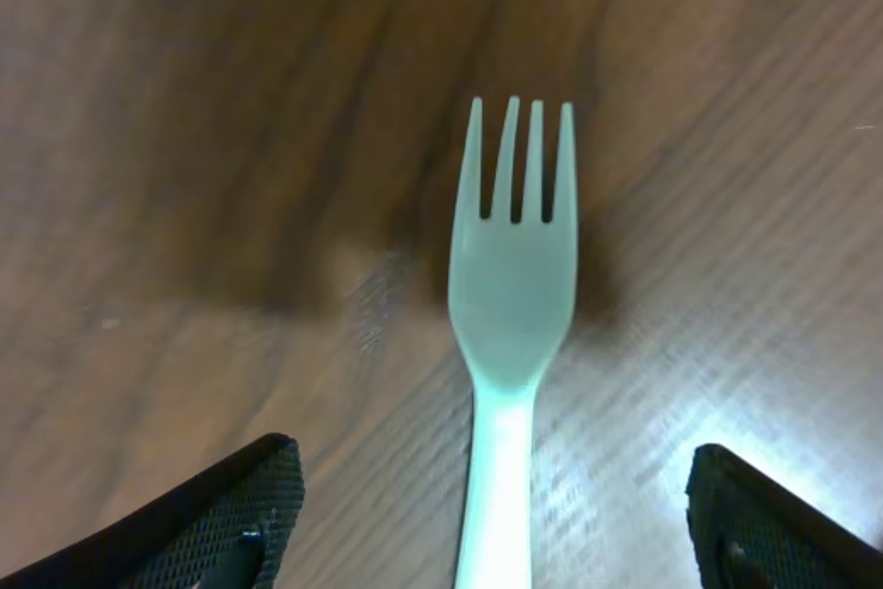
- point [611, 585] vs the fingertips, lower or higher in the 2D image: Lower.
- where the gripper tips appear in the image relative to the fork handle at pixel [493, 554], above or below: Above.
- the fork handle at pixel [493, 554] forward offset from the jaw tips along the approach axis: 2.2 centimetres.
